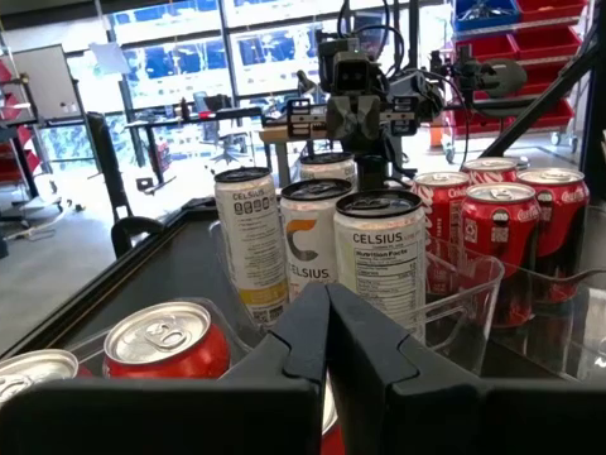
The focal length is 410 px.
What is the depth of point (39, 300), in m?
2.42
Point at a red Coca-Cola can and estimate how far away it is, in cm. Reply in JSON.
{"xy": [167, 343], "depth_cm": 23.0}
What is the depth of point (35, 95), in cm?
343.6
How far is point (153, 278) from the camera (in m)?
0.59
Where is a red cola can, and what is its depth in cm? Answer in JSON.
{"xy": [501, 207], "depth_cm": 35.5}
